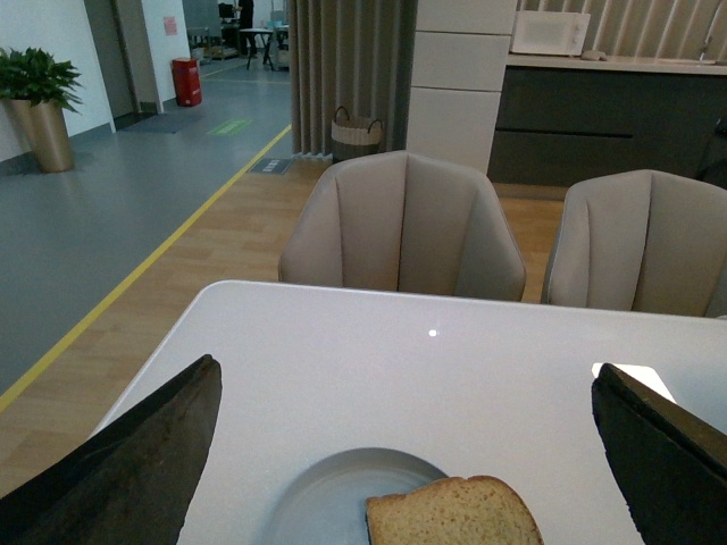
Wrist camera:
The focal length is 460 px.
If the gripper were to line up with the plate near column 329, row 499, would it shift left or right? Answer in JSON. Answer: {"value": "left"}
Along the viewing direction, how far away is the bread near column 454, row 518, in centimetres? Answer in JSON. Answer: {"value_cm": 39.6}
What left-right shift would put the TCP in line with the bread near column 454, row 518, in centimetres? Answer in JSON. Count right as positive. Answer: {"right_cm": 7.3}
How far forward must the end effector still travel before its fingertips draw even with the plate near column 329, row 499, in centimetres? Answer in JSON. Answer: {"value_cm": 20.1}
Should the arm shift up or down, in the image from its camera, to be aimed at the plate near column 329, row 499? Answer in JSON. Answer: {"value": "down"}
